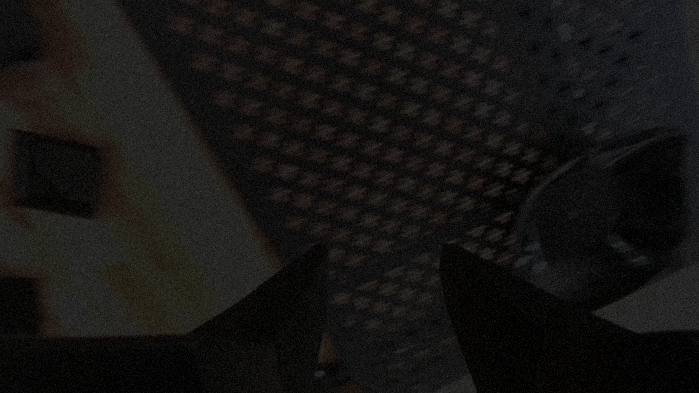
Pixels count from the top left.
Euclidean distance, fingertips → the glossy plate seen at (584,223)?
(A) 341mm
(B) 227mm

(A)

